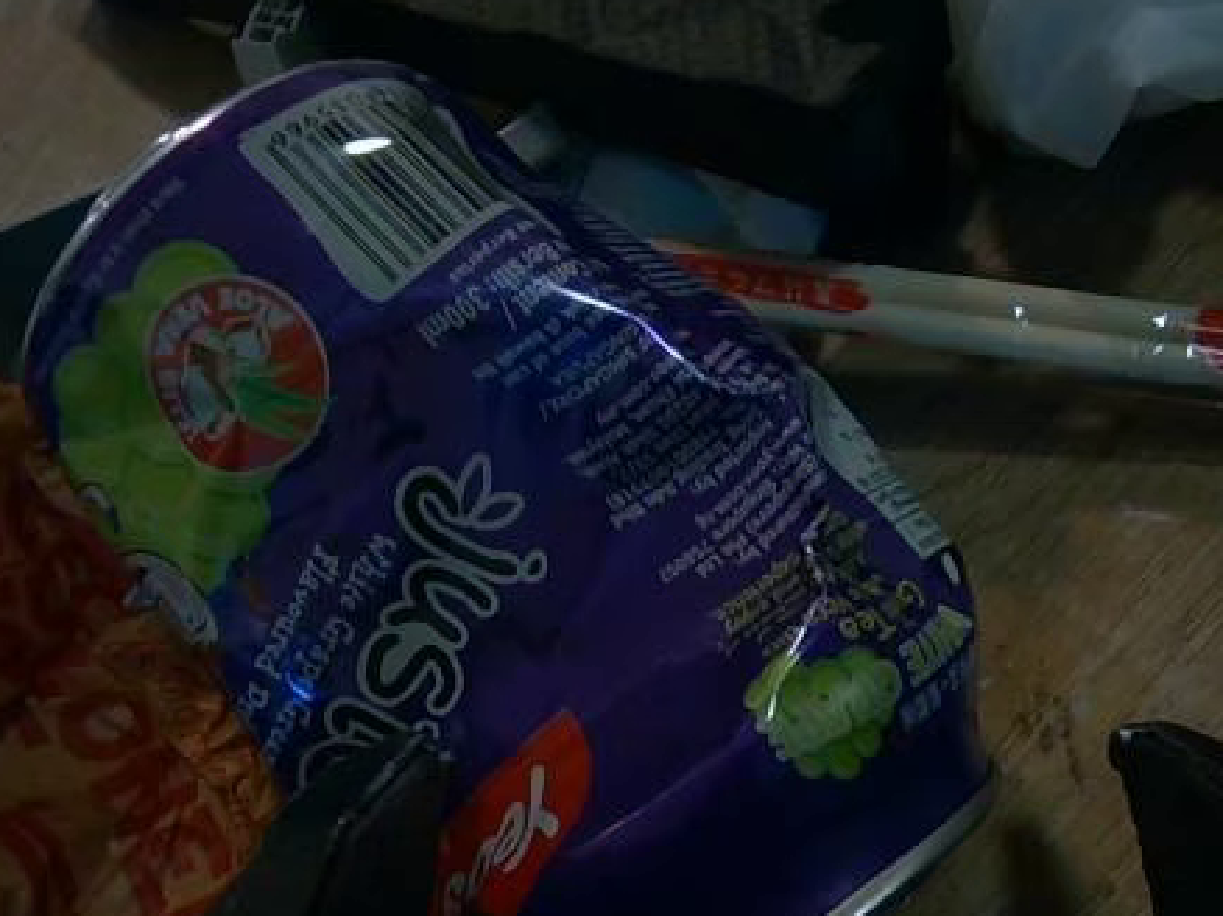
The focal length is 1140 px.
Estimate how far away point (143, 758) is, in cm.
15.4
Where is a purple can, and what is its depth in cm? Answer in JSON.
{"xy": [501, 554], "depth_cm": 10.9}
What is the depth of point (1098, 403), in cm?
14.6
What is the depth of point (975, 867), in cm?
13.5
